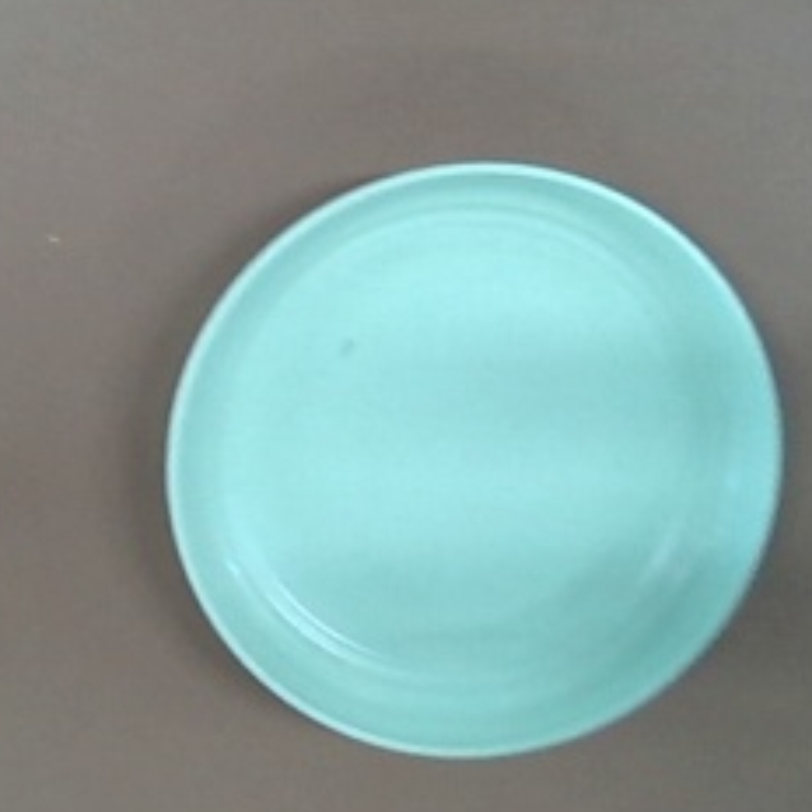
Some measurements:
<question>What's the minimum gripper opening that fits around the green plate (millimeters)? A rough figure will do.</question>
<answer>200 mm</answer>
